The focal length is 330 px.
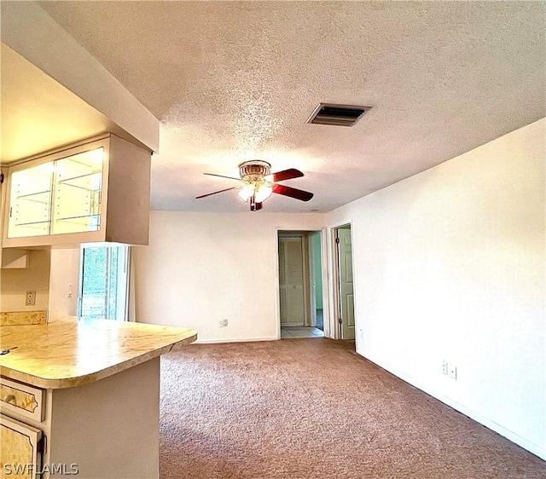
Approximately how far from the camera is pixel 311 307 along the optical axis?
7.40 m

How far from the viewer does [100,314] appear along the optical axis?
4496 millimetres

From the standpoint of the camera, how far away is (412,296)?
3.52 metres

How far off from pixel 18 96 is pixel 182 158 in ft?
4.94

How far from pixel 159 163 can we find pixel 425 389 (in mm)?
3360

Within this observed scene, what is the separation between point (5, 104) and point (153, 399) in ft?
5.29

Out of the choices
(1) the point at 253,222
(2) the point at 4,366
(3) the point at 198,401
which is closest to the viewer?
(2) the point at 4,366

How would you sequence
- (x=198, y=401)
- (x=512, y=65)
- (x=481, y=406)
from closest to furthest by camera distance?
(x=512, y=65) → (x=481, y=406) → (x=198, y=401)

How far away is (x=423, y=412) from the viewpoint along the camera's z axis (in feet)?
9.21

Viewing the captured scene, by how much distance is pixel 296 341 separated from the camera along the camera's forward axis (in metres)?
5.62

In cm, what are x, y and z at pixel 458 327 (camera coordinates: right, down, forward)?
(161, 77, 287)

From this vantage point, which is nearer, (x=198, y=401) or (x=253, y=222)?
(x=198, y=401)

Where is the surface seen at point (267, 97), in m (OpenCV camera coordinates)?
(-0.03, -0.80, 1.85)

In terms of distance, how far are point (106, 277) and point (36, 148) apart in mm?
3005

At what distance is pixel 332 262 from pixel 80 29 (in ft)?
16.5

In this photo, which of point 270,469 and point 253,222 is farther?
point 253,222

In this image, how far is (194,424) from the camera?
2.63m

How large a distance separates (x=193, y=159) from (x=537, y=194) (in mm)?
2613

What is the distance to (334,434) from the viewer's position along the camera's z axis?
2467mm

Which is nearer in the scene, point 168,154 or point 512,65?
point 512,65

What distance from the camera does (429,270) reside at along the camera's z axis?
3246 mm

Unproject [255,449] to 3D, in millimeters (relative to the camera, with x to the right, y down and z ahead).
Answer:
(-120, 1442, 2264)

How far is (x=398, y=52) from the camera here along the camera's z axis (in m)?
1.48
